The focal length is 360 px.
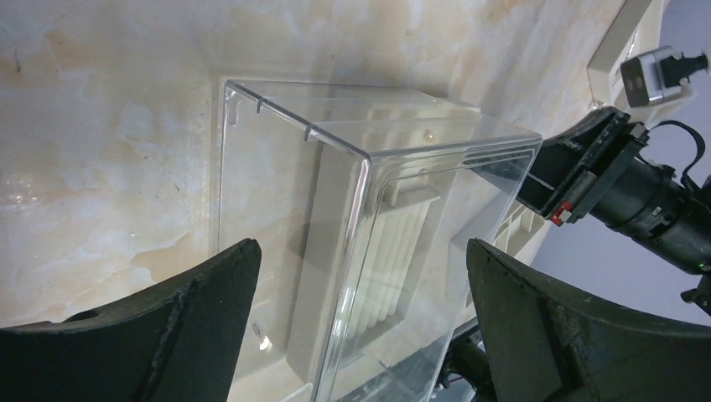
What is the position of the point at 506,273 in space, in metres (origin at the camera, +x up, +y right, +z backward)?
(-0.022, 0.043, -0.108)

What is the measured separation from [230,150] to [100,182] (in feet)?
0.20

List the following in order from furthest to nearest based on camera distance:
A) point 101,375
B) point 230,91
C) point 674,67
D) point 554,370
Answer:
point 674,67 > point 230,91 > point 554,370 > point 101,375

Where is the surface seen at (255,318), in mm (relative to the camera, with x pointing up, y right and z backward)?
(-86, -78, -265)

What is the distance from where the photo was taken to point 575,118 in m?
0.56

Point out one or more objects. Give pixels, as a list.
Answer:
- box wall (362, 251)

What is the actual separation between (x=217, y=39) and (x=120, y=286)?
13.2 cm

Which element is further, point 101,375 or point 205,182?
point 205,182

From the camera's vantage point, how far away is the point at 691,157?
675 mm

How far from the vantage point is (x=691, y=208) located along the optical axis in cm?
27.5

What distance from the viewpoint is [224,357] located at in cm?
11.0

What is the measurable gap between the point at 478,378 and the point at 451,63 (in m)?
0.55

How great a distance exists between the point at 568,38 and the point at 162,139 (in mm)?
444

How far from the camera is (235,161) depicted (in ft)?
0.65

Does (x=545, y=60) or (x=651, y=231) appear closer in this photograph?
(x=651, y=231)

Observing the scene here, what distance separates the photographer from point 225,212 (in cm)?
20.7

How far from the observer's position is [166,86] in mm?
158

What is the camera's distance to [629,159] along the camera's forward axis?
0.891ft
